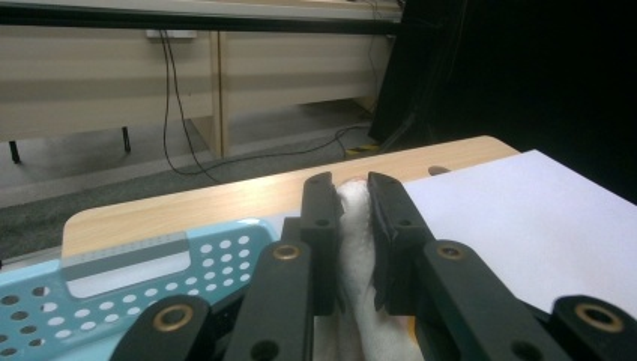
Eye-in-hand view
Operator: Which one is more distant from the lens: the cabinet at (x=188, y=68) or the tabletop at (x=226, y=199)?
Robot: The cabinet
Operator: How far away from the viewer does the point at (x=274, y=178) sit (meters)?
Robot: 0.492 meters
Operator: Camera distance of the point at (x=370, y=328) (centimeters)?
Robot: 8.0 centimeters
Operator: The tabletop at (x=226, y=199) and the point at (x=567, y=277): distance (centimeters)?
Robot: 43.6 centimeters
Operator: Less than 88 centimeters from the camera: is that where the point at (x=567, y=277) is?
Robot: Yes
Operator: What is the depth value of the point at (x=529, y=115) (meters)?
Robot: 1.157 meters
